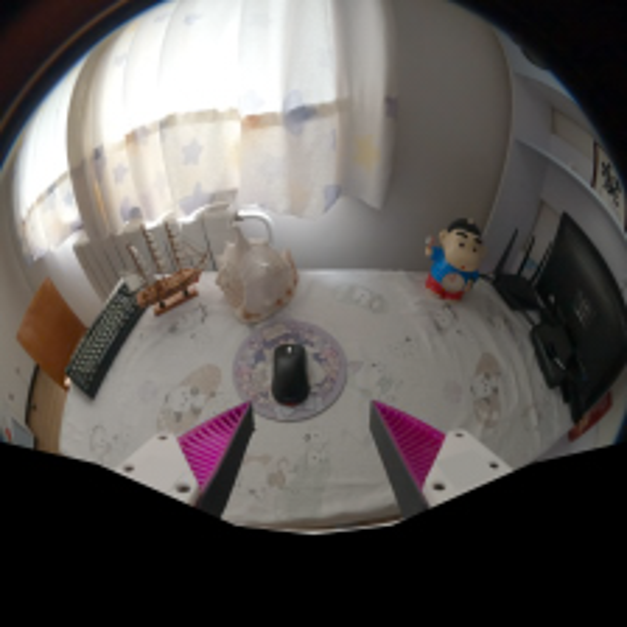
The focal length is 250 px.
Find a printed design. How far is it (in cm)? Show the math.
Position in the image: (326, 356)
Edges: (233, 369), (345, 369)
Span in the image = 345 − 233 = 112 px
Real span ≈ 22.1 cm
Depth = focal length × real span ÷ span in the image = 250 × 22.1 ÷ 112 = 49.3 cm
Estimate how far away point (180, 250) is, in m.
0.485
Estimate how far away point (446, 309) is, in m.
0.585
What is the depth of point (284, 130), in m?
0.486
